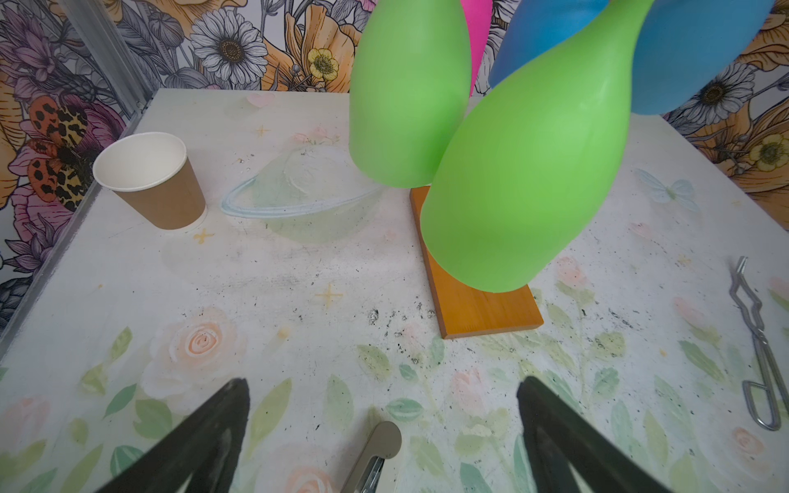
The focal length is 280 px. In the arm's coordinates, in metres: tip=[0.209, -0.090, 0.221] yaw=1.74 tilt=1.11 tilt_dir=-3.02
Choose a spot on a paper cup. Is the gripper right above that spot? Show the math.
Paper cup: at (144, 168)
Where the gripper would land: (360, 436)
Error right in the image ≈ -0.277 m
Error up in the image ≈ 0.253 m
Image right, in the arm's axes = (cos(yaw), sin(yaw)) = (cos(1.74), sin(1.74)) = (-0.168, 0.986)
Image up, in the arm's axes = (-sin(yaw), cos(yaw)) = (-0.986, -0.168)
Move = error right * image right + error up * image up = -0.277 * (-0.168, 0.986) + 0.253 * (-0.986, -0.168) = (-0.203, -0.316) m
Target = tip + move = (0.209, -0.090) + (-0.203, -0.316) = (0.006, -0.406) m
Distance to move = sqrt((-0.203)^2 + (-0.316)^2) = 0.376 m
Lined up (within 0.02 m)? 0.376 >= 0.02, so no
